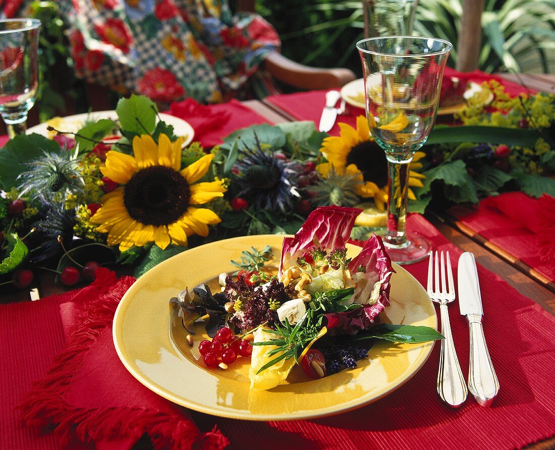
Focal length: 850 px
Question: How long is the yellow plate @ column 230, row 388 in reality?
Answer: 0.255m

Question: The silver fork and the wine glass @ column 401, row 119: which one is nearer to the camera?
Answer: The silver fork

Question: how long is the wine glass @ column 401, row 119 actually, not in the image
Answer: 0.225m

Question: Calculate the distance from the salad on plate @ column 299, row 304 to the silver knife @ column 477, row 338.
Answer: 0.166m

